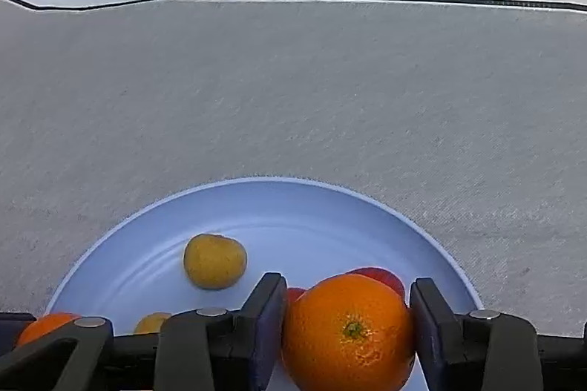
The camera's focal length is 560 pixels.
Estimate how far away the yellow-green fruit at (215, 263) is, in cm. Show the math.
Real span: about 2.6 cm
Endpoints: (215, 234), (215, 288)
Span in pixels = 288 - 234 = 54 px
Depth = focal length * real span / span in pixels = 560 * 2.6 / 54 = 27.0 cm
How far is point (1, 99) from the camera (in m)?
0.356
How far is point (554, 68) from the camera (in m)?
0.362
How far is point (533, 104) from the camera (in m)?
0.341
